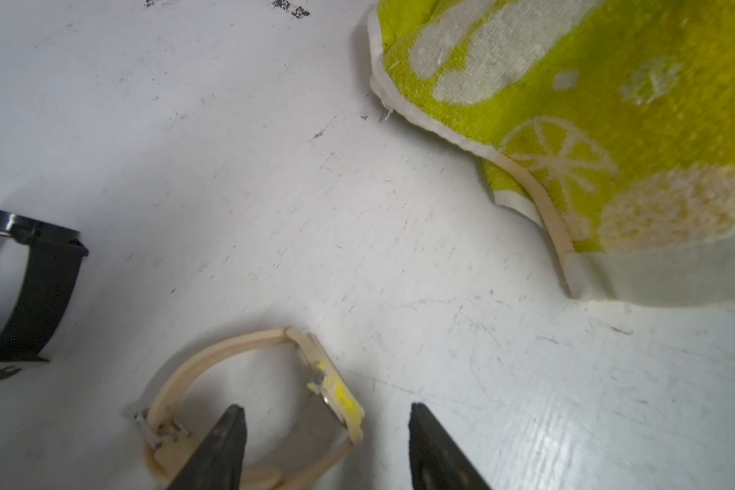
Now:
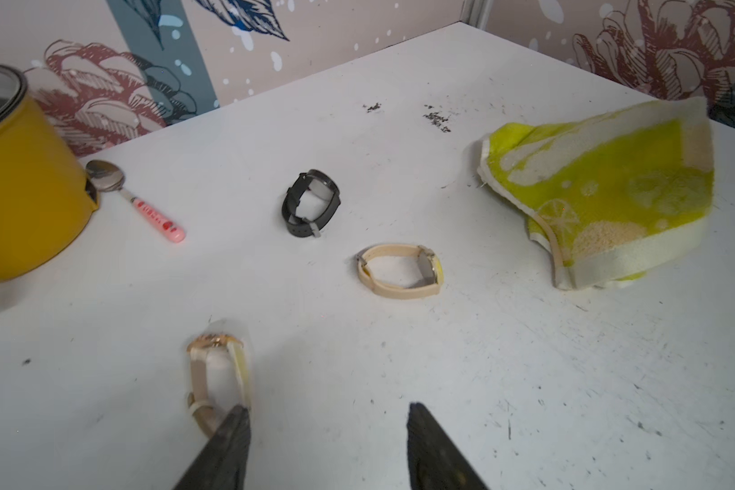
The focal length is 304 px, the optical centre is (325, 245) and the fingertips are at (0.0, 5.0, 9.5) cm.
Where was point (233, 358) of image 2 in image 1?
out of view
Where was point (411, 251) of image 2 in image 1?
[272, 340]
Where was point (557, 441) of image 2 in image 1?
out of view
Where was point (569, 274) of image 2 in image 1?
[596, 272]
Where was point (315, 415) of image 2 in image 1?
out of view
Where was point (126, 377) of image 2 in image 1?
out of view
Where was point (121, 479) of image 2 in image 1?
out of view
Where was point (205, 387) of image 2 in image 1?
out of view
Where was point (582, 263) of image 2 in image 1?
[632, 260]
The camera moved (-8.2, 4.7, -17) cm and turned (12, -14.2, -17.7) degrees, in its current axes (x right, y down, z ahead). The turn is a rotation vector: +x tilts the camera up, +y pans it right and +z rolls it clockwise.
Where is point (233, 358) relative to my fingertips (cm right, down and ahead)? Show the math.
Match in image 1: out of view, so can't triangulate
Depth by eye ≈ 21.1 cm
Right of the camera ≈ -6.4 cm
Down from the camera ≈ 7.4 cm
From the fingertips = (right, down, depth) − fingertips = (-6.4, 7.4, 21.1) − (0.0, 5.0, 9.5) = (-6.4, 2.4, 11.6) cm
Would the fingertips close on that exact spot? no
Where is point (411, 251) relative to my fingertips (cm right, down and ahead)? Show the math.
Match in image 1: (272, 340)
Lens distortion: small
Corrected for the turn = (272, 340) rotated by (-12, 14.2, 17.7) degrees = (307, 401)
Disparity in y = 401 − 251 = 150 px
Pixels from centre = 401 − 245 = 156 px
Depth = (focal length × move down − pixels from centre × move ahead) ÷ disparity = (304 × 4.7 − 156 × (-17)) ÷ 150 = (1428.8 − (-2652)) ÷ 150 = 4080.8 ÷ 150 = 27.2 cm
Right of the camera = (x − centre x) × depth ÷ focal length = (411 − 325) × 27.2 ÷ 304 = 7.7 cm
Down from the camera = (y − centre y) × depth ÷ focal length = (251 − 245) × 27.2 ÷ 304 = 0.5 cm
From the fingertips = (right, down, depth) − fingertips = (7.7, 0.5, 27.2) − (0.0, 5.0, 9.5) = (7.7, -4.5, 17.7) cm
Would the fingertips close on that exact spot? no
